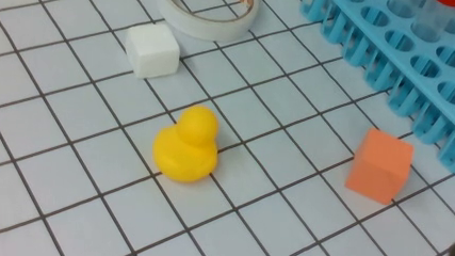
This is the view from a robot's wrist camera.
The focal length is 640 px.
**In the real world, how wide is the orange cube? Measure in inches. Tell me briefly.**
A grasp on the orange cube requires a jaw opening of about 1.6 in.

